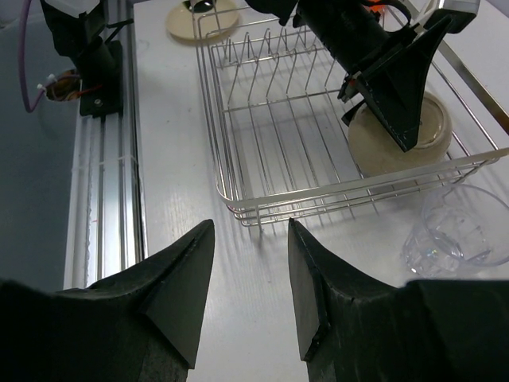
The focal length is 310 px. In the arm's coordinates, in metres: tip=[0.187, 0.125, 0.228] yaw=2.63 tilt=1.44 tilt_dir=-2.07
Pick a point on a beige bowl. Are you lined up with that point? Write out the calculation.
Beige bowl: at (377, 155)
Spot straight below the gripper: (272, 316)
Error right in the picture ≈ 0.127 m
Error up in the picture ≈ 0.165 m
Picture right, in the arm's axes = (cos(yaw), sin(yaw)) = (cos(2.63), sin(2.63)) = (-0.872, 0.490)
Picture up, in the arm's axes = (-sin(yaw), cos(yaw)) = (-0.490, -0.872)
Move = error right × picture right + error up × picture up = 0.127 × (-0.872, 0.490) + 0.165 × (-0.490, -0.872) = (-0.192, -0.082) m
Goal = tip + move = (0.187, 0.125) + (-0.192, -0.082) = (-0.005, 0.043) m
Distance to move = √((-0.192)² + (-0.082)²) = 0.209 m
Lined up (within 0.02 m)? 0.209 ≥ 0.02, so no
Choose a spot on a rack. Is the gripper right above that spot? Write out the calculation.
Rack: at (283, 163)
Spot straight below the gripper: (272, 316)
Error right in the picture ≈ 0.018 m
Error up in the picture ≈ 0.205 m
Picture right, in the arm's axes = (cos(yaw), sin(yaw)) = (cos(2.63), sin(2.63)) = (-0.872, 0.490)
Picture up, in the arm's axes = (-sin(yaw), cos(yaw)) = (-0.490, -0.872)
Move = error right × picture right + error up × picture up = 0.018 × (-0.872, 0.490) + 0.205 × (-0.490, -0.872) = (-0.116, -0.170) m
Goal = tip + move = (0.187, 0.125) + (-0.116, -0.170) = (0.071, -0.045) m
Distance to move = √((-0.116)² + (-0.170)²) = 0.206 m
Lined up (within 0.02 m)? 0.206 ≥ 0.02, so no
